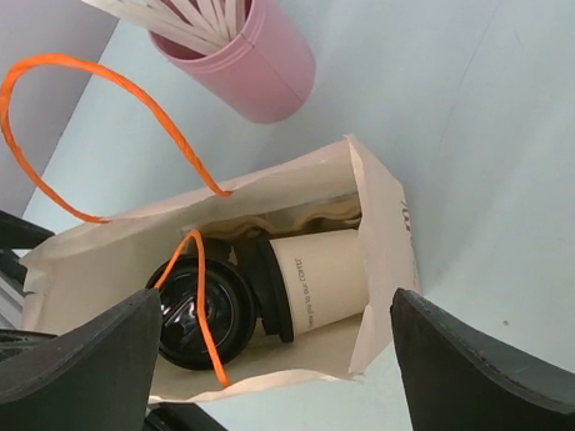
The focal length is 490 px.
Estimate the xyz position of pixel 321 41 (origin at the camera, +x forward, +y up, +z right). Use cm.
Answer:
(54.1, 18.8, 3.7)

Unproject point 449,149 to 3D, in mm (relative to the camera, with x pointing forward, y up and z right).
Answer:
(476, 63, 155)

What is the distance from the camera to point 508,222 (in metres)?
0.447

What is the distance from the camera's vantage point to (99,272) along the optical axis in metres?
0.343

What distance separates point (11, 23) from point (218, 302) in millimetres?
468

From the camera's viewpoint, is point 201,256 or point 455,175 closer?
point 201,256

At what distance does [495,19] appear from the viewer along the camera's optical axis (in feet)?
1.573

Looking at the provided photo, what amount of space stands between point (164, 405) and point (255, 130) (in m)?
0.331

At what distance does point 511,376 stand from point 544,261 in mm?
398

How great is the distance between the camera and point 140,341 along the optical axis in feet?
0.414

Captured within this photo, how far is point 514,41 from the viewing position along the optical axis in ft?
1.541

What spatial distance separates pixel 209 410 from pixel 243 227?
23.2 cm

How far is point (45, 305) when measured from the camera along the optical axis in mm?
304

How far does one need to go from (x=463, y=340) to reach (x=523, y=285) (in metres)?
0.378

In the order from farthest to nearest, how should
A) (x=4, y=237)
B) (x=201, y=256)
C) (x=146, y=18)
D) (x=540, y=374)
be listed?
(x=146, y=18) → (x=201, y=256) → (x=4, y=237) → (x=540, y=374)

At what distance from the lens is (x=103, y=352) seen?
0.100 metres

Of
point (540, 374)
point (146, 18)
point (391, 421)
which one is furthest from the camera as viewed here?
point (391, 421)

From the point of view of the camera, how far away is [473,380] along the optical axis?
3.45 inches

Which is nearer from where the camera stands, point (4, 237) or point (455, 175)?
point (4, 237)

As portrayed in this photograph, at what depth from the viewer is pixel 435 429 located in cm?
10.8

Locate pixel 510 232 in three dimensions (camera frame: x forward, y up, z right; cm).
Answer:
(44.4, -1.6, 20.2)

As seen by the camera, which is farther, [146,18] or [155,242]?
[146,18]
